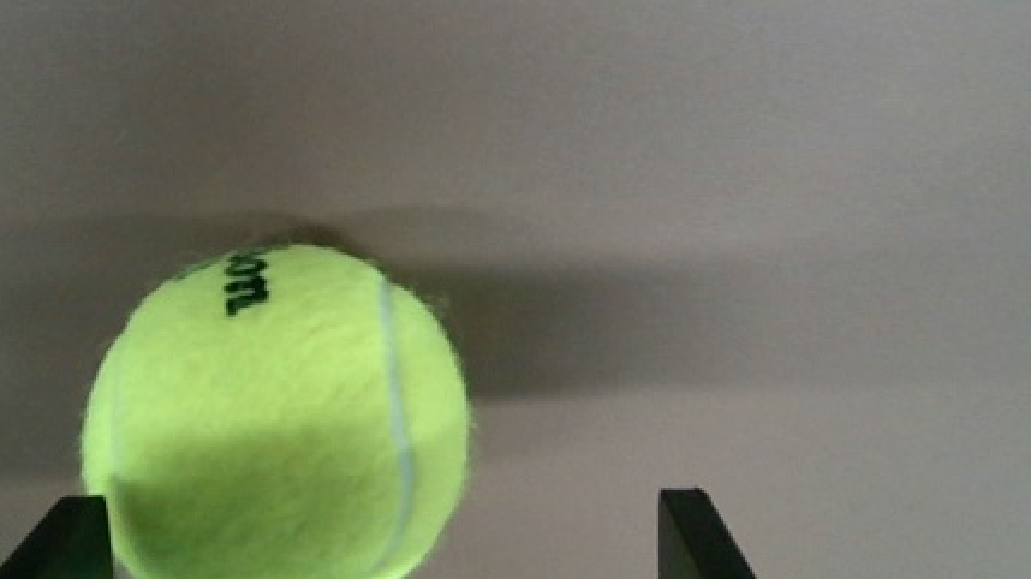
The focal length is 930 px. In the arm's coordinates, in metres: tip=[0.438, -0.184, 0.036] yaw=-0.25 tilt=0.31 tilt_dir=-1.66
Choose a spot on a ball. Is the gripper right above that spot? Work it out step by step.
Ball: pixel (272, 448)
Going straight down, the gripper lands at: (386, 510)
Error right in the image ≈ -0.016 m
Error up in the image ≈ 0.024 m
Image right, in the arm's axes = (cos(yaw), sin(yaw)) = (cos(-0.25), sin(-0.25)) = (0.969, -0.247)
Image up, in the arm's axes = (-sin(yaw), cos(yaw)) = (0.247, 0.969)
Move = error right · image right + error up · image up = -0.016 · (0.969, -0.247) + 0.024 · (0.247, 0.969) = (-0.010, 0.027) m
New position = tip + move = (0.438, -0.184) + (-0.010, 0.027) = (0.428, -0.157) m
Length of the move = √((-0.010)² + 0.027²) = 0.029 m
Lined up (within 0.02 m)? 0.029 ≥ 0.02, so no
